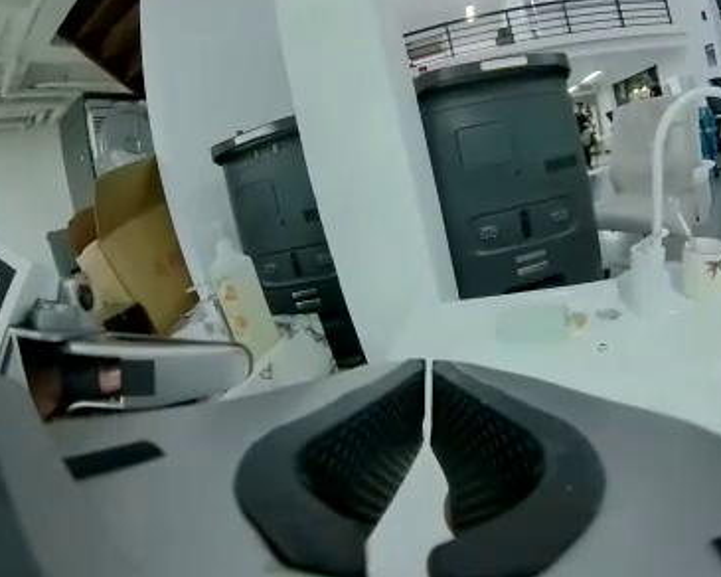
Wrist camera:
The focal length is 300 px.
Is the distance from the camera to the surface at (565, 56) greater than the distance to the tap? Reply YES or NO. YES.
Pick the farther one: the surface at (429, 200) or the surface at (469, 372). The surface at (429, 200).
Guess how far the surface at (650, 220) is from the lens. Roughly is fine. 30 inches.
